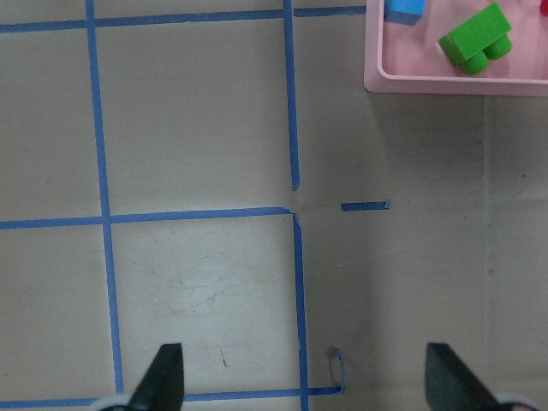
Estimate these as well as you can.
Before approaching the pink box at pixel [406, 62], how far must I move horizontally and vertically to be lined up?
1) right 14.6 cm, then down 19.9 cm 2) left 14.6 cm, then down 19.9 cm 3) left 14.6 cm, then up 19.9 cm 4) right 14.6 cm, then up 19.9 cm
4
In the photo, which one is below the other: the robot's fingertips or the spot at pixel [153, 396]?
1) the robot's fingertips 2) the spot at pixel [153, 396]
2
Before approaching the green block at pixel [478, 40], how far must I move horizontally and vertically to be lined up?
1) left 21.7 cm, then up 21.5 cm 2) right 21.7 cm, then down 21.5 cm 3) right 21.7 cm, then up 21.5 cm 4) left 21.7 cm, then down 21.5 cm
3
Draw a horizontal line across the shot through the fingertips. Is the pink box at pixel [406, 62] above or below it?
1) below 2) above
2
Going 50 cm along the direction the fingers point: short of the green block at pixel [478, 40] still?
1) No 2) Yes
1
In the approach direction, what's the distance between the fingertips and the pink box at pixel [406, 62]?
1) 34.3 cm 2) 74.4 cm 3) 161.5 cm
1
